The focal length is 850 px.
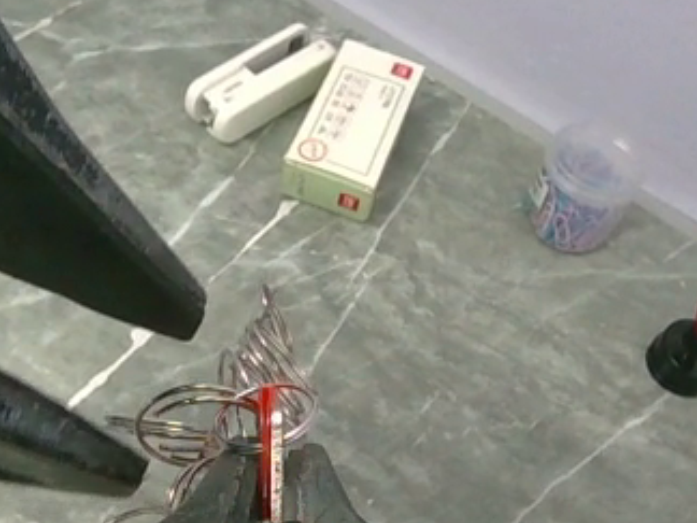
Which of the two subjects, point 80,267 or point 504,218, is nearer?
point 80,267

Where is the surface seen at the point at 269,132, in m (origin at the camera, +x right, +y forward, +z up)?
(-0.051, 0.553, 0.082)

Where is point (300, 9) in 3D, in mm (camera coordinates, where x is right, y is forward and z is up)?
(-36, 633, 180)

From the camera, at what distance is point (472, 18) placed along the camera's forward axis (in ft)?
1.99

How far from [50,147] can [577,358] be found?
41.6cm

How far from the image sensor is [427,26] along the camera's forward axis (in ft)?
2.08

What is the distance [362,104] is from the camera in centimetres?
52.7

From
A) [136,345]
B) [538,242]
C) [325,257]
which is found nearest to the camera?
[136,345]

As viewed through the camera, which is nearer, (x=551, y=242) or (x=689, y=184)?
(x=551, y=242)

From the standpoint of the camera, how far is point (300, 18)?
625 millimetres

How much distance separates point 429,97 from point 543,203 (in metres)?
0.12

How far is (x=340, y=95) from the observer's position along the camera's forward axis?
1.737ft

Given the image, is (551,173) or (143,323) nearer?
(143,323)

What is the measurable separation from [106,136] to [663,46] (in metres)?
0.34

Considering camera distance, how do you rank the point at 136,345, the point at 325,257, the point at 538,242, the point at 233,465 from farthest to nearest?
the point at 538,242 → the point at 325,257 → the point at 136,345 → the point at 233,465

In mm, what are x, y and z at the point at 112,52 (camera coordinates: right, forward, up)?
(-158, 575, 138)

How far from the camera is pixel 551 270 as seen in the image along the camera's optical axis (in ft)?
1.71

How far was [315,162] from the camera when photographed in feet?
1.63

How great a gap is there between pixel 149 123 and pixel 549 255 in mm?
263

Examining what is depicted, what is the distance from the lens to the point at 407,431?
0.44 meters

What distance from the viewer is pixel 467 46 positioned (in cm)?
62.3

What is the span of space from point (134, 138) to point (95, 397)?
18.2 cm

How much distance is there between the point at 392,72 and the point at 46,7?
0.24m
